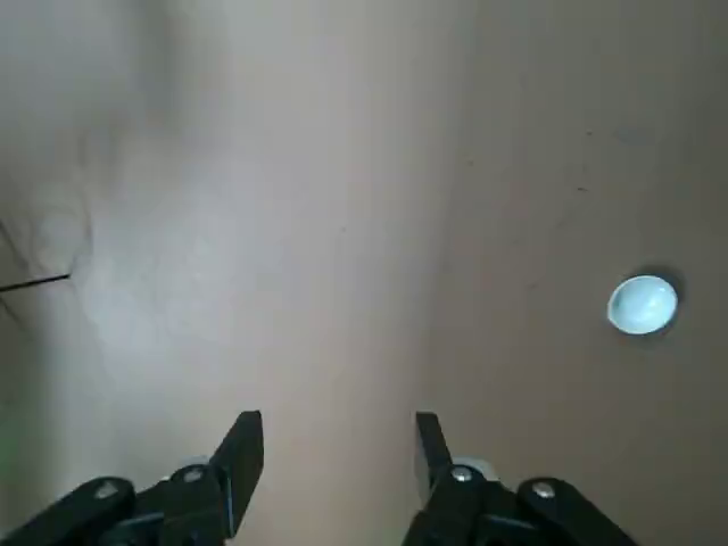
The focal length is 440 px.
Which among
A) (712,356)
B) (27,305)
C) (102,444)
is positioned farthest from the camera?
(102,444)

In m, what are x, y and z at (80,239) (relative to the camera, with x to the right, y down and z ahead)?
(-0.355, -0.044, 0.544)

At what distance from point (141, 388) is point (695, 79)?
733mm

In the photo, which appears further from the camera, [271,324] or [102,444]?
[102,444]

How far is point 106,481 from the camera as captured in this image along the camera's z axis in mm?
102

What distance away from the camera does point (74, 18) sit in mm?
471

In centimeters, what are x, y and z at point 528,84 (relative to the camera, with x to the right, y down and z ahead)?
(16.4, -19.1, 44.0)

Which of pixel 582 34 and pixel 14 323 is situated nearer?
pixel 582 34

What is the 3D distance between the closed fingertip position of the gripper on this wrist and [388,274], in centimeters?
36.2

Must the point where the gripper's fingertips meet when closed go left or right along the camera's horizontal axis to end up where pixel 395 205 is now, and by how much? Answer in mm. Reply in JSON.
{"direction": "right", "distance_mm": 42}

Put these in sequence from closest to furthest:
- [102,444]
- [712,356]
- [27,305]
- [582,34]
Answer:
1. [582,34]
2. [712,356]
3. [27,305]
4. [102,444]

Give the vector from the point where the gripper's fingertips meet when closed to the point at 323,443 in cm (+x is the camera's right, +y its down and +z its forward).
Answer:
(-4.7, 17.0, 43.2)

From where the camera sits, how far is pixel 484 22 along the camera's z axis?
0.428m

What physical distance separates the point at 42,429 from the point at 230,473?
703 millimetres

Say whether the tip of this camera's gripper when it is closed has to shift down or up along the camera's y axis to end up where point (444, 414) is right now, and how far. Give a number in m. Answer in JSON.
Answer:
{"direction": "down", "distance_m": 0.122}

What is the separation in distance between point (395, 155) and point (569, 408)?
0.368m

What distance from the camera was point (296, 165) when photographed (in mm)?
488

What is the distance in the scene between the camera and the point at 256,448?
0.140 m

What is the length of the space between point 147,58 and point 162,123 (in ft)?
0.221

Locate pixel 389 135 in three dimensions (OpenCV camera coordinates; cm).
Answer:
(2.6, -14.8, 46.9)

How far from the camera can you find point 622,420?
0.530 m

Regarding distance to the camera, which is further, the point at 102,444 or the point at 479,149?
the point at 102,444

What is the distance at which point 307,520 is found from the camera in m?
0.628

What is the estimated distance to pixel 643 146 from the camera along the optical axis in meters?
0.444

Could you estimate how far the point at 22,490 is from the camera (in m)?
0.674

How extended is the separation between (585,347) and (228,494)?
49.4 centimetres

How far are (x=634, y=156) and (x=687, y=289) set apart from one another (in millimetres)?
161
